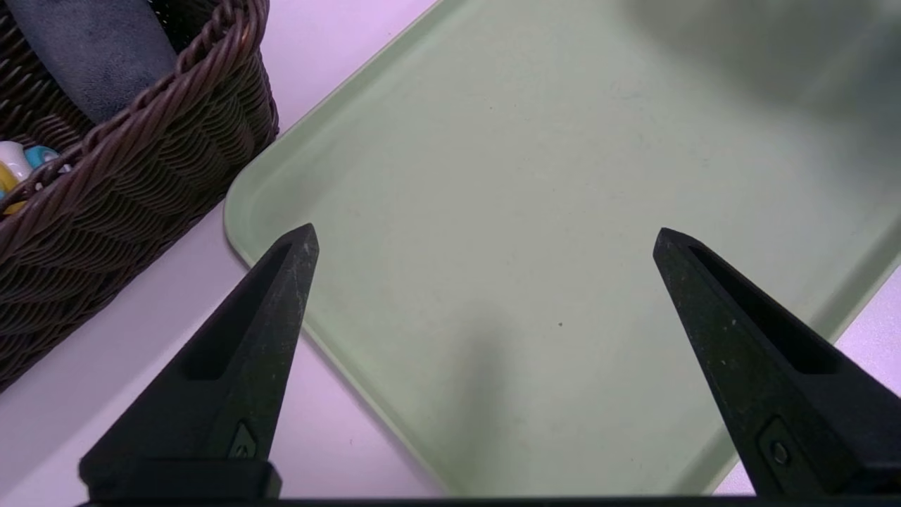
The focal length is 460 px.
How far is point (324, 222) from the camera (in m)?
0.251
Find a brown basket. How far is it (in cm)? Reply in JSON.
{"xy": [158, 160], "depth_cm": 19.5}
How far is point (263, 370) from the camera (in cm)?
8.3
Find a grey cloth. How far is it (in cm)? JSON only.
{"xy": [98, 41], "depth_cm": 21.8}
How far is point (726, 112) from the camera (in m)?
0.241
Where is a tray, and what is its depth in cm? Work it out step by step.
Pixel: (524, 139)
Endpoints: (394, 431), (694, 66)
Span in the image = √((694 − 394)² + (431 − 66)²) = 472 px
True span ≈ 25.2 cm
Depth = focal length × true span ÷ span in the image = 460 × 25.2 ÷ 472 = 24.6 cm
